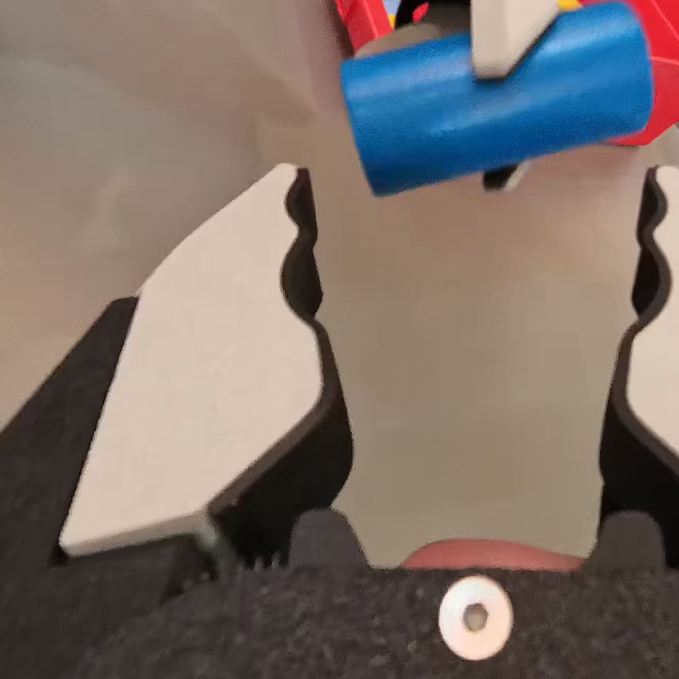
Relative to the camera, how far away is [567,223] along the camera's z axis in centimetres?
38.1

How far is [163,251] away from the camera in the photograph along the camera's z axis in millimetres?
283

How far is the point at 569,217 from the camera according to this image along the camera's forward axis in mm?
384

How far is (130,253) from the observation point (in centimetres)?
27.9

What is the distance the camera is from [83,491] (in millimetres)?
75

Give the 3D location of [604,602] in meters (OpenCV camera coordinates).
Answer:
(0.023, 0.022, 0.052)

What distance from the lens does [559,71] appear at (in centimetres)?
9.8

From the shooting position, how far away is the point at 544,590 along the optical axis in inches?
2.13

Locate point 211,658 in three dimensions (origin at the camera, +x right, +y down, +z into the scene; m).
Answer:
(-0.008, 0.024, 0.057)

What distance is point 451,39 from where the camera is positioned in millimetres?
107

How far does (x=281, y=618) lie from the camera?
5.8cm
